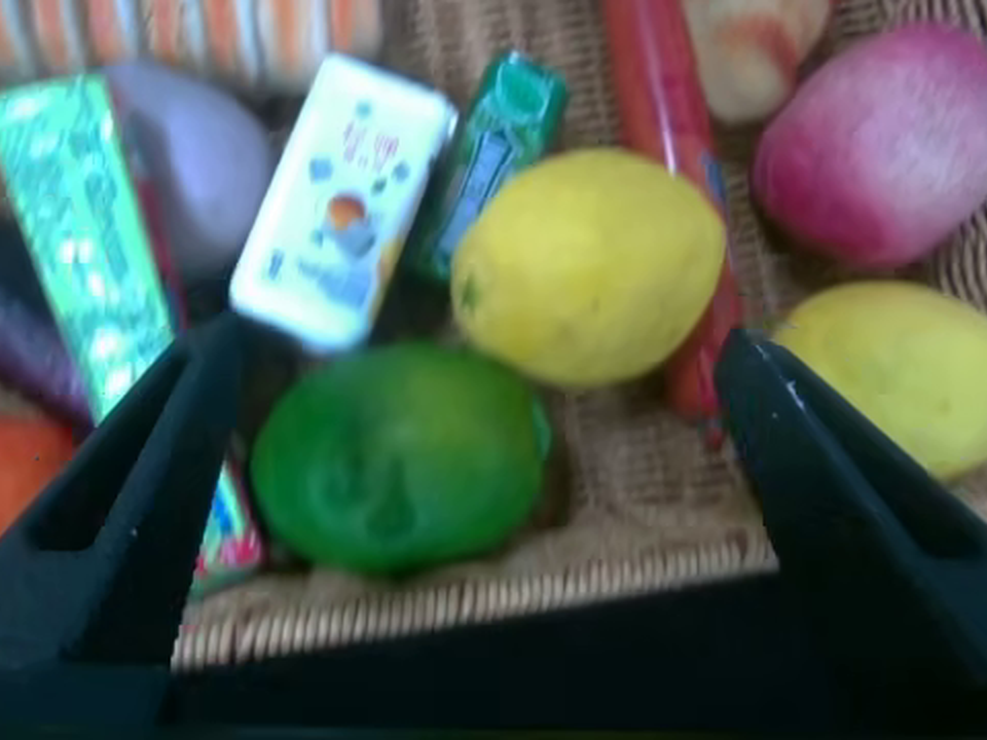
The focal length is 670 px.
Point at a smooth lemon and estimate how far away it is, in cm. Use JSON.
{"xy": [589, 262], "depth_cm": 16.8}
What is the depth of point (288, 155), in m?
0.190
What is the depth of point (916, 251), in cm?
20.2
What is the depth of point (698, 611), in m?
0.233
